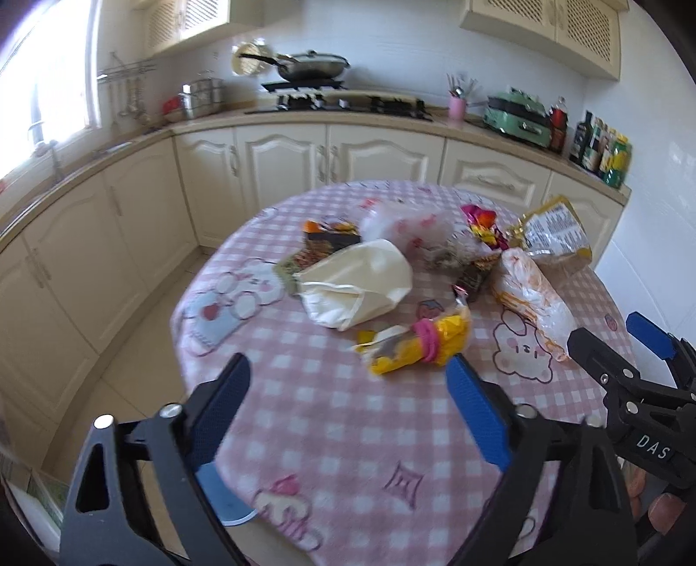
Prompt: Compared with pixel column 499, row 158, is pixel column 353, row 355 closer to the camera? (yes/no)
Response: Yes

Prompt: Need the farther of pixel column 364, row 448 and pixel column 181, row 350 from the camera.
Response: Pixel column 181, row 350

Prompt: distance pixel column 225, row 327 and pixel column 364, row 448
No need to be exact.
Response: About 15 centimeters

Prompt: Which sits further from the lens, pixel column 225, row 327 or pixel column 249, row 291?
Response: Pixel column 249, row 291

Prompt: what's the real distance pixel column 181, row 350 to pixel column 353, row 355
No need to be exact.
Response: About 16 centimeters

